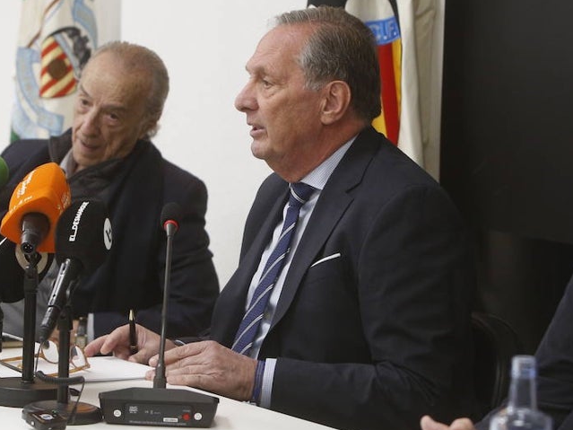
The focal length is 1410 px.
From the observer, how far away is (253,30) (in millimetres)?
4016

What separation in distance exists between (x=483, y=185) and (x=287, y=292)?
96 centimetres

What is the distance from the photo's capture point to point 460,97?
3.74 metres

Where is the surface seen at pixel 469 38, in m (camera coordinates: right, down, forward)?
(0.48, -0.47, 3.71)

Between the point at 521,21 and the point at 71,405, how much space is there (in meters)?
1.71

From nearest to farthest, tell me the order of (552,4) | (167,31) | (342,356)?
(342,356) → (552,4) → (167,31)

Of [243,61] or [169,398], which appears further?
[243,61]

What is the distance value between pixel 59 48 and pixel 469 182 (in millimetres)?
1455

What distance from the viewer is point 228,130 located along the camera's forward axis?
411 cm

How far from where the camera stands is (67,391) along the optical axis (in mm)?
2406

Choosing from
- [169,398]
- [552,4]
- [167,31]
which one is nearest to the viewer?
[169,398]

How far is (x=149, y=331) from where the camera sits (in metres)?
3.06

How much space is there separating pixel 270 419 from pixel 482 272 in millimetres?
1488

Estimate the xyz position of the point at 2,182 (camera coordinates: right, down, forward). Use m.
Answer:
(-0.54, -0.06, 2.65)

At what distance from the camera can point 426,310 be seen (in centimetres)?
276

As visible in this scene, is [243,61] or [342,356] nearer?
[342,356]

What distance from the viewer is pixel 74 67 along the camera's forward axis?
174 inches

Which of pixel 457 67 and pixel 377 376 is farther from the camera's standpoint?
pixel 457 67

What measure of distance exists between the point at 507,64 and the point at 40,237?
1628mm

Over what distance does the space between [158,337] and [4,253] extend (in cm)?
60

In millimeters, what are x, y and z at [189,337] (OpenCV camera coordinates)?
(-228, 289, 3331)

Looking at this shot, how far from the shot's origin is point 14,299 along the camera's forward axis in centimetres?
255

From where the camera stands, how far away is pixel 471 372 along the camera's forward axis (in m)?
2.87
